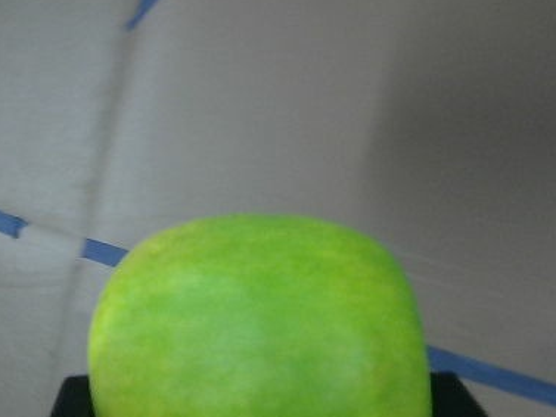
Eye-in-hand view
**Question:** Estimate the camera's range to pixel (x=308, y=252).
A: 228 millimetres
B: 162 millimetres
**Answer:** B

**Question:** What's the range from the camera to pixel (x=325, y=404)?
A: 148 millimetres
B: 91 millimetres
**Answer:** A

**Question:** Can you measure pixel (x=180, y=106) to pixel (x=174, y=55)?
A: 21 millimetres
B: 42 millimetres
**Answer:** A

**Question:** Which is nearer to us in this shot, pixel (x=357, y=355) or pixel (x=543, y=56)?
A: pixel (x=543, y=56)
B: pixel (x=357, y=355)
**Answer:** B

**Question:** How far are pixel (x=546, y=295) and pixel (x=357, y=355) from each other?
A: 77 millimetres
B: 339 millimetres
C: 162 millimetres
**Answer:** C

**Question:** Work out how far pixel (x=180, y=106) is from the camera's viewpoint.
A: 279 millimetres
B: 46 millimetres
C: 84 millimetres
D: 153 millimetres
**Answer:** A

**Question:** Checking: how far is pixel (x=174, y=55) from my camera right now?
A: 568 millimetres
B: 130 millimetres
C: 272 millimetres
**Answer:** C

